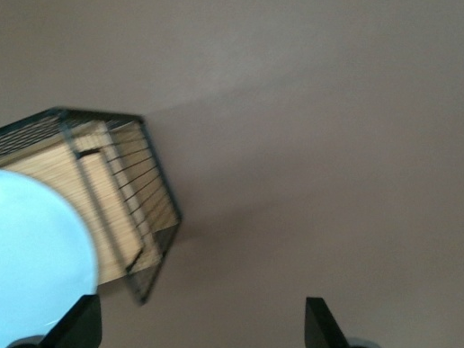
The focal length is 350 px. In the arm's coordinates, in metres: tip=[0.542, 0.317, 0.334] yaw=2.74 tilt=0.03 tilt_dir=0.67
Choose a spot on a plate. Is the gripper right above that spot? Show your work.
Plate: pixel (6, 259)
Going straight down, the gripper lands at: (223, 188)
Error right in the picture: about -0.212 m
Error up in the picture: about -0.042 m
Picture right, in the arm's axes = (cos(yaw), sin(yaw)) = (cos(2.74), sin(2.74)) = (-0.920, 0.391)
Picture up, in the arm's axes = (-sin(yaw), cos(yaw)) = (-0.391, -0.920)
Move = error right * picture right + error up * picture up = -0.212 * (-0.920, 0.391) + (-0.042) * (-0.391, -0.920) = (0.211, -0.044) m
New position = tip + move = (0.542, 0.317) + (0.211, -0.044) = (0.753, 0.273) m
Distance to move = sqrt(0.211^2 + (-0.044)^2) = 0.216 m
Lined up (within 0.02 m)? 0.216 >= 0.02, so no
